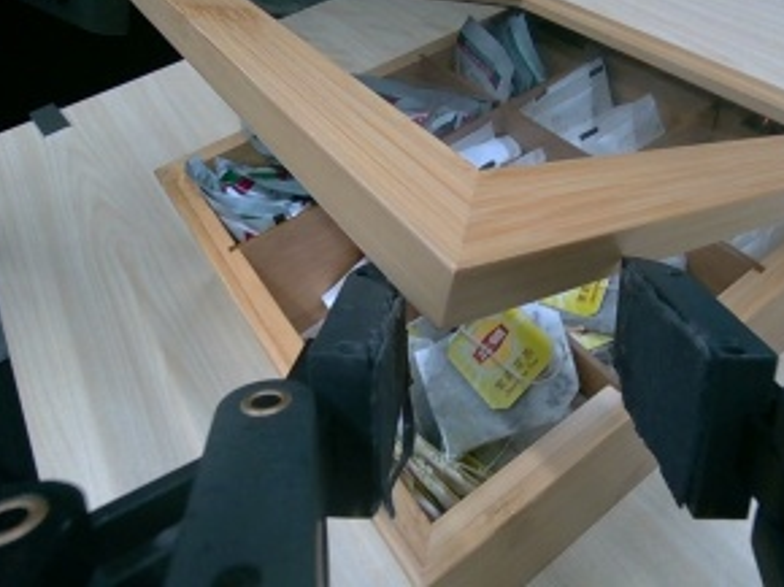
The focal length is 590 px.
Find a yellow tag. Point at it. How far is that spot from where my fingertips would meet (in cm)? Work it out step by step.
Where the fingertips would meet: at (507, 296), depth ≈ 11.2 cm
Yellow tag: at (498, 350), depth ≈ 18.8 cm
Ahead = object depth - fingertip depth = 18.8 - 11.2 = 7.6 cm
Right of the fingertips ≈ 0.3 cm
Down from the fingertips ≈ 2.2 cm
Distance = √(ahead² + right² + down²) = √(7.6² + 0.3² + 2.2²) = 7.9 cm
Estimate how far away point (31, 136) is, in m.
0.46
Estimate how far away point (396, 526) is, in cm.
15.5
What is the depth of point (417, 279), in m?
0.09
